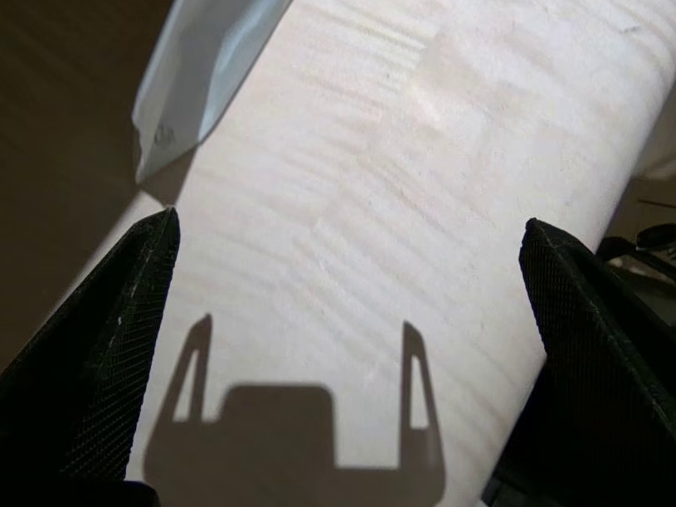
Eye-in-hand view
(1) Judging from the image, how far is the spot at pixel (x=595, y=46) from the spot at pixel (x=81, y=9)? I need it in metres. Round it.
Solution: 0.27
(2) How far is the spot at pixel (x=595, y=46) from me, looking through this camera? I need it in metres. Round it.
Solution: 0.30
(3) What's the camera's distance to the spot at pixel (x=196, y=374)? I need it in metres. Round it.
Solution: 0.23
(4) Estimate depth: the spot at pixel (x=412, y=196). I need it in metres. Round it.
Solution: 0.26
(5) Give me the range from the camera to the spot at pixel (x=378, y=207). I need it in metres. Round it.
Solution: 0.26
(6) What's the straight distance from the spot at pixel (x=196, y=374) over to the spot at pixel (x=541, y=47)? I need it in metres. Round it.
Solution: 0.24
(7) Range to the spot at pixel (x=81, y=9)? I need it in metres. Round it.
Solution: 0.27
